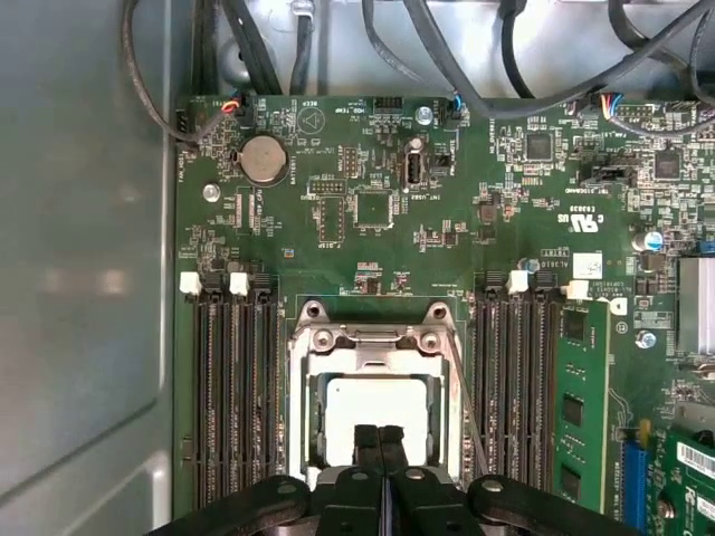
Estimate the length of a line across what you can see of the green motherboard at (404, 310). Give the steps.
Real size ≈ 22.5 cm
Endpoints: (175, 302), (680, 320)
Size in pixels = √((680 - 175)² + (320 - 302)²) = 505 px
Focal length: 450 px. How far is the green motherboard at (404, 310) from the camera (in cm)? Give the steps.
Distance = focal length × real size / size in pixels = 450 × 22.5 / 505 = 20.0 cm
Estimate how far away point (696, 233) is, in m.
0.197
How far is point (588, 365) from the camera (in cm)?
17.1
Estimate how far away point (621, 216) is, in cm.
19.7
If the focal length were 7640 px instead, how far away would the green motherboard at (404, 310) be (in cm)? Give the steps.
Distance = focal length × real size / size in pixels = 7640 × 22.5 / 505 = 340.4 cm
